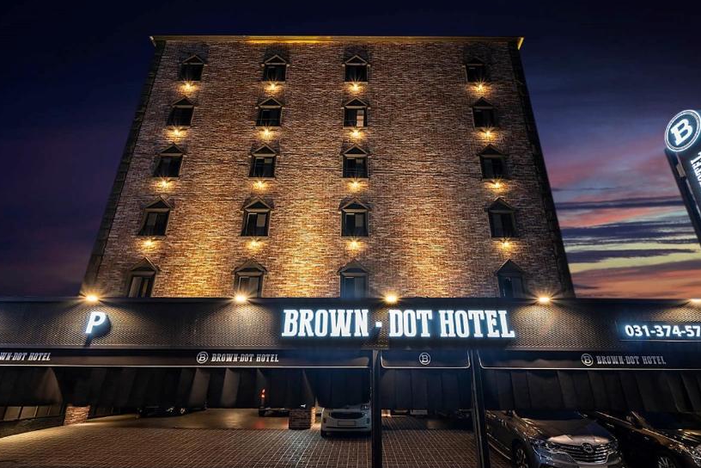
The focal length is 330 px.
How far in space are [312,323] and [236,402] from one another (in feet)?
10.6

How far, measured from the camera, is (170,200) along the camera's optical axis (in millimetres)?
16989

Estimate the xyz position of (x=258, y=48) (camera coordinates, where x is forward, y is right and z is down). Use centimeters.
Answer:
(2161, -584, -1176)

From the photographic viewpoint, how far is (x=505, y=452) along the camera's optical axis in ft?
34.1

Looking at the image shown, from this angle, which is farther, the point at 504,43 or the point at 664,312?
the point at 504,43

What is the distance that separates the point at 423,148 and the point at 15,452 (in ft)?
70.9

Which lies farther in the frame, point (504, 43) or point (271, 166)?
point (504, 43)

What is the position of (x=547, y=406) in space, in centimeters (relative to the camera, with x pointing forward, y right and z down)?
(941, 591, 516)

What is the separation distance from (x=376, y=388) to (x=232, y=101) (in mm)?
17804

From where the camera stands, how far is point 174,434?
15.2 meters

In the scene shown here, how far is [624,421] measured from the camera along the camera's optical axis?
10389mm

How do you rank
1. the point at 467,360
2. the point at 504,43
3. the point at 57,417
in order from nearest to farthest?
the point at 467,360, the point at 57,417, the point at 504,43

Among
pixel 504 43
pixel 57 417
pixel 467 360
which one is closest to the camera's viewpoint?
pixel 467 360

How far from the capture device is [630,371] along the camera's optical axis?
9.71 m

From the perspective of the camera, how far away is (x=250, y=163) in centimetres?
1774

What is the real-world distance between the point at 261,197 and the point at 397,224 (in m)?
6.93

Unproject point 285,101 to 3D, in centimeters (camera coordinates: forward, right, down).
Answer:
(1961, -375, -772)

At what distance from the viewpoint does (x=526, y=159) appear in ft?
57.4

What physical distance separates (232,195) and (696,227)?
61.9 ft

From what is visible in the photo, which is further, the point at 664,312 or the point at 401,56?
the point at 401,56

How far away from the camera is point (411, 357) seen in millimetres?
9894

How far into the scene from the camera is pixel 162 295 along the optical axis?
14.7 meters

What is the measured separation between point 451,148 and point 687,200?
9.83m
